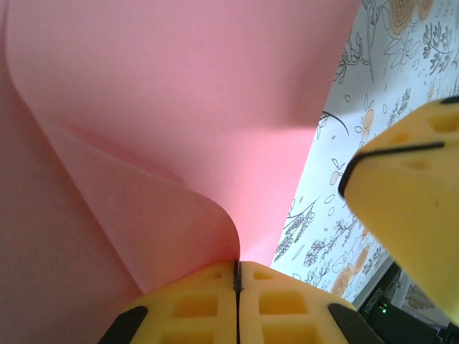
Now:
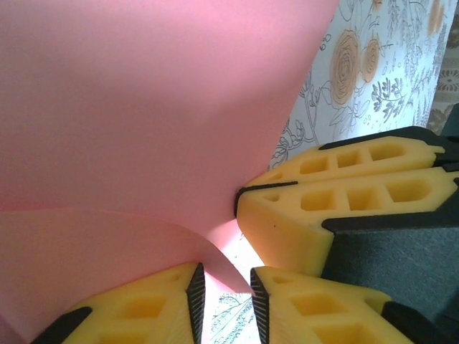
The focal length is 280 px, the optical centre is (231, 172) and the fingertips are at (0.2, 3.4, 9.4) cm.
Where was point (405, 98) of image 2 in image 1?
[451, 55]
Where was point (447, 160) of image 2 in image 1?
out of view
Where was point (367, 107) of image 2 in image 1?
[417, 49]
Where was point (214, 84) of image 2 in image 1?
out of view
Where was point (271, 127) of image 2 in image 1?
[336, 31]
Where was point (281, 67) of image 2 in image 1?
out of view
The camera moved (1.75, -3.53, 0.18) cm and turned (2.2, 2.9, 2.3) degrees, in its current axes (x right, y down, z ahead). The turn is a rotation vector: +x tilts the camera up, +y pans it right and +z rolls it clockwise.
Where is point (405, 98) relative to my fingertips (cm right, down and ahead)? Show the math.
Match in image 1: (451, 55)
Lens distortion: small
Corrected for the turn = (451, 55) rotated by (-2.2, -2.9, -2.3) degrees = (422, 63)
Shift in y = 63 - 98 = -35 px
Pixels from centre = 63 - 172 = -109 px
Depth = (focal length * move down - pixels from centre * move ahead) / shift = (280 * (-3.53) - (-109) * 0.18) / (-35) = (-988.4 - (-19.62)) / (-35) = -968.78 / (-35) = 27.7 cm
Right of the camera: about 17.4 cm
Down from the camera: about -7.4 cm
From the fingertips = (right, down, depth) - fingertips = (17.4, -7.4, 27.7) - (0.2, 3.4, 9.4) = (17.2, -10.8, 18.3) cm
Is that point where the fingertips would close? no
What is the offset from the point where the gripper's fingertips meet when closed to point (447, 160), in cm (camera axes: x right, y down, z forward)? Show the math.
Match in image 1: out of view, so can't triangulate
Estimated depth: about 8.0 cm
Right of the camera = (x - centre x) * depth / focal length = (447 - 231) * 8.0 / 280 = 6.2 cm
Down from the camera = (y - centre y) * depth / focal length = (160 - 172) * 8.0 / 280 = -0.3 cm
From the fingertips = (right, down, depth) - fingertips = (6.2, -0.3, 8.0) - (0.2, 3.4, 9.4) = (6.0, -3.7, -1.4) cm
Is that point where the fingertips would close? no
